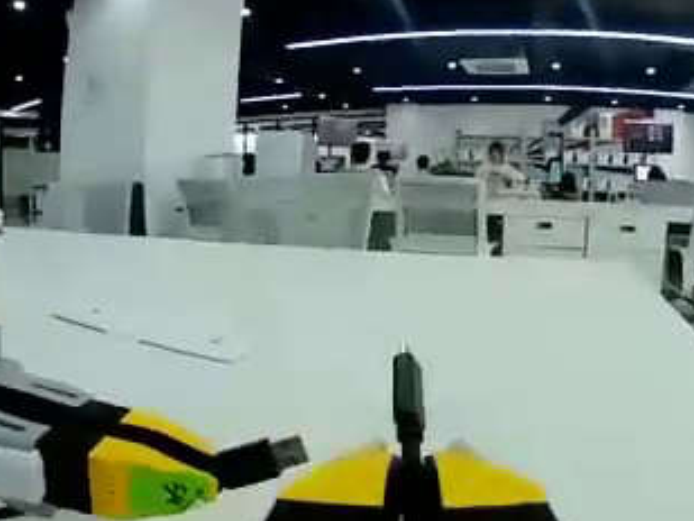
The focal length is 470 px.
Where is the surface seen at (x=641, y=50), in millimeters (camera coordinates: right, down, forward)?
(3379, -2432, 4329)

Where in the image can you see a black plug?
(407, 389)

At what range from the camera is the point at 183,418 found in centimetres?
31.6

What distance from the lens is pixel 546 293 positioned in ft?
2.085

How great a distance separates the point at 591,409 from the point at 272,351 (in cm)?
29.2

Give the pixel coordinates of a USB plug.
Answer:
(281, 452)

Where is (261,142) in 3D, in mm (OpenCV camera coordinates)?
(-502, -669, 2643)

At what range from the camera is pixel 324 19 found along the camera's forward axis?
488.6cm

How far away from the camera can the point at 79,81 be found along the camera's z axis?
9.858 ft

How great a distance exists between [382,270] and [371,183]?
0.311 m

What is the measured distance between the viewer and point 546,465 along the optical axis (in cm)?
24.6

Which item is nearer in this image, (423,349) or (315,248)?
(423,349)

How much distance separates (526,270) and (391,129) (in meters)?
4.721

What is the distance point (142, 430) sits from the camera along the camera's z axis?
0.576 ft

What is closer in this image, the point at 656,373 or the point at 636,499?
the point at 636,499

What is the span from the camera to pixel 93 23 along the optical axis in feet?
9.471

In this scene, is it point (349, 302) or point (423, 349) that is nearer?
point (423, 349)

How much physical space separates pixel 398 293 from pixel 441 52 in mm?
4809

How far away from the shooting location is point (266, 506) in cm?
22.7
